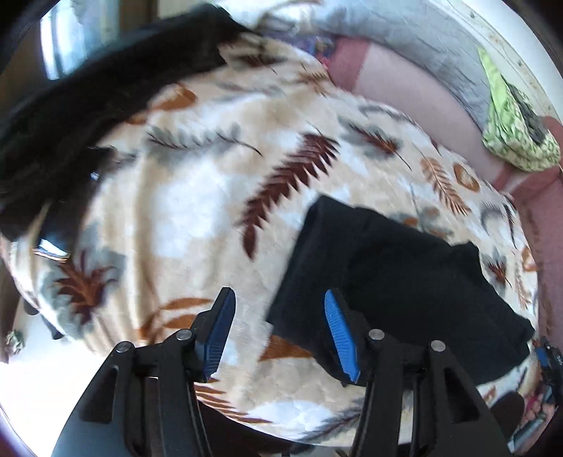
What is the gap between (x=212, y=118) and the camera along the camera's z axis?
0.25 meters

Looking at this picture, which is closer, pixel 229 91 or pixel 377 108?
pixel 229 91

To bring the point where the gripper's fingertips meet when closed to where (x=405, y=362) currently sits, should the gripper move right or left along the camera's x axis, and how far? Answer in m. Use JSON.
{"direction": "right", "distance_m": 0.046}

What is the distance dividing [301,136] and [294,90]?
0.13 metres

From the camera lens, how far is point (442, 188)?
13.33 inches

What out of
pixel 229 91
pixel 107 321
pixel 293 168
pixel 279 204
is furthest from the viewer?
pixel 229 91

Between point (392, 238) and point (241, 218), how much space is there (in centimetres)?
14.7

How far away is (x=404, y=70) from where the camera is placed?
40.0cm

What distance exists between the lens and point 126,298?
0.480 ft

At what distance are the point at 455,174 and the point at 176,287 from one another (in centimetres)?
59.9

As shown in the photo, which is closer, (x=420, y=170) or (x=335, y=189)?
(x=335, y=189)

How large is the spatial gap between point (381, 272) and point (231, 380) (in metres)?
0.16

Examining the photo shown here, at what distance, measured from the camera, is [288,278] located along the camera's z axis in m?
0.18

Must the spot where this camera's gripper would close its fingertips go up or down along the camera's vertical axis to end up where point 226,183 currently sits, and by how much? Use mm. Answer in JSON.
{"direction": "up", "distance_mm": 88}

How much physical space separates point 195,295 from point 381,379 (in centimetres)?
15.1

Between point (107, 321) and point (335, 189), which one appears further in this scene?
point (335, 189)

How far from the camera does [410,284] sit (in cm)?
17.8

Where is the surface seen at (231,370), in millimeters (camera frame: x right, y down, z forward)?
(-40, 110, 148)

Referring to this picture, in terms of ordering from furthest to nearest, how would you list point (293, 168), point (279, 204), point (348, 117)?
point (348, 117) > point (293, 168) > point (279, 204)

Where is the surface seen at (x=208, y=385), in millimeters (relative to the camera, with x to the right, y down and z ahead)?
(-60, 126, 143)

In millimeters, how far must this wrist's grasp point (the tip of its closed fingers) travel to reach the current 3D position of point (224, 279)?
64

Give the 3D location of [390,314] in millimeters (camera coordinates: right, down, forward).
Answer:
(98, 70, 166)

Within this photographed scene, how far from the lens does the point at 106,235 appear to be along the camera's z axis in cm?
15.9

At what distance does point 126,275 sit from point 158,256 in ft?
0.12

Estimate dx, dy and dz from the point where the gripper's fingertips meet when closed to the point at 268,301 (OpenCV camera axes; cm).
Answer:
(-1.0, 2.0, 4.5)

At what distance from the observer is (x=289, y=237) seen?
0.21 metres

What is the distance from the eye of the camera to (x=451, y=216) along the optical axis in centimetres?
30.5
